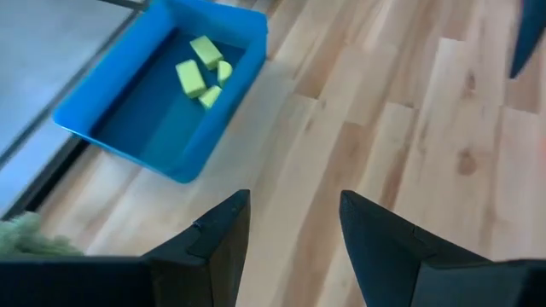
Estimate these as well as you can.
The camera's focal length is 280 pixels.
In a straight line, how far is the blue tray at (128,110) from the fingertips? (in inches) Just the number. 15.2
